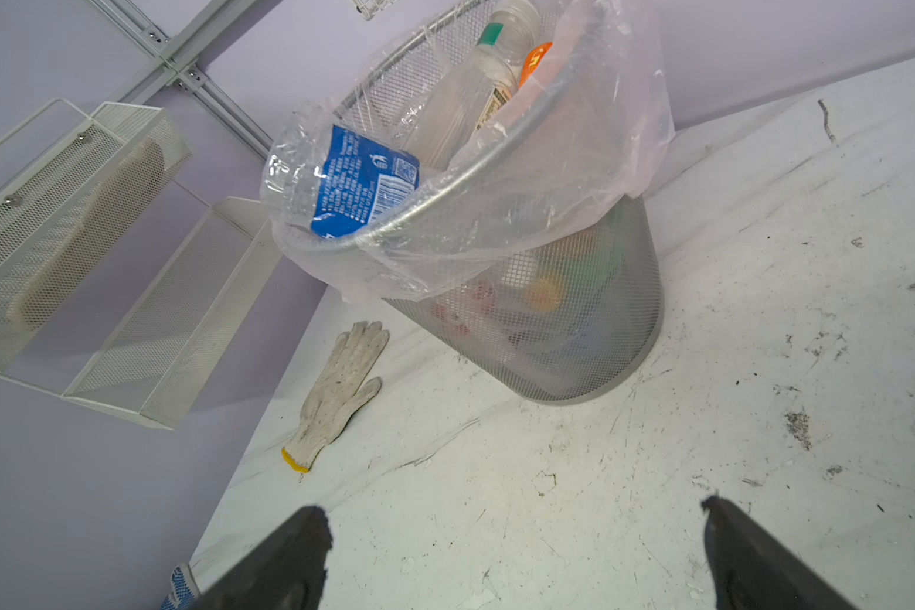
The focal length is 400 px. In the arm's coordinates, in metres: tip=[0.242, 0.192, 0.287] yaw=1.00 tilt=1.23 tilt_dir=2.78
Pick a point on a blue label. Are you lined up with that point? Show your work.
Blue label: at (370, 177)
Spot straight below the gripper: (708, 608)
Offset right in the image ≈ -0.069 m
Offset up in the image ≈ 0.157 m
Image right, in the arm's axes = (cos(yaw), sin(yaw)) = (cos(1.00), sin(1.00)) = (0.540, 0.841)
Image up, in the arm's axes = (-sin(yaw), cos(yaw)) = (-0.841, 0.540)
Move = offset right × image right + offset up × image up = -0.069 × (0.540, 0.841) + 0.157 × (-0.841, 0.540) = (-0.169, 0.027) m
Target = tip + move = (0.242, 0.192) + (-0.169, 0.027) = (0.073, 0.219) m
Length of the move = √((-0.169)² + 0.027²) = 0.171 m
Lined up (within 0.02 m)? 0.171 ≥ 0.02, so no
